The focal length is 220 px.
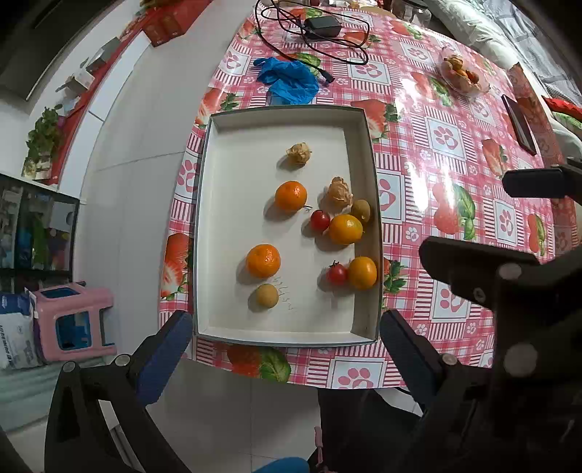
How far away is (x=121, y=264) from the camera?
0.882 metres

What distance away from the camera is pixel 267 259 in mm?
231

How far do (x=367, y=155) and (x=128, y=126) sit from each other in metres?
1.409

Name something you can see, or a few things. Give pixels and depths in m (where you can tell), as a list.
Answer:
- pink stool (73,323)
- white tray (236,174): 0.275 m
- tan round fruit (266,295): 0.237 m
- small kiwi (361,210): 0.235 m
- blue plastic bag (288,80): 0.275 m

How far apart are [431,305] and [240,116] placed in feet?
1.154

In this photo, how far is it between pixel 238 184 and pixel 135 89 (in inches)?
60.86

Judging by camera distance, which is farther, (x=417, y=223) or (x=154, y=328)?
(x=154, y=328)

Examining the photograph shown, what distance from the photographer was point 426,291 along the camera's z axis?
24.1cm

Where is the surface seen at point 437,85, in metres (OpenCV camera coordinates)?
(0.284, -0.306, 0.262)

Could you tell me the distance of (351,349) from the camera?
0.803ft

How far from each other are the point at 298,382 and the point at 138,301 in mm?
940

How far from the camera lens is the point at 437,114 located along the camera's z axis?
0.259 m

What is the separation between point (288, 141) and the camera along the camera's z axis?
272 millimetres

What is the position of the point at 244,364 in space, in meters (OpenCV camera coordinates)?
(-0.053, 0.147, 0.253)

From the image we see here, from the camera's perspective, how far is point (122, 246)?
889 millimetres

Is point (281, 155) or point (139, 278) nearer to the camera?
point (281, 155)

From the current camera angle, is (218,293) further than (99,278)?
No

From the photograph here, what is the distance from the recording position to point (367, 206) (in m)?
0.234
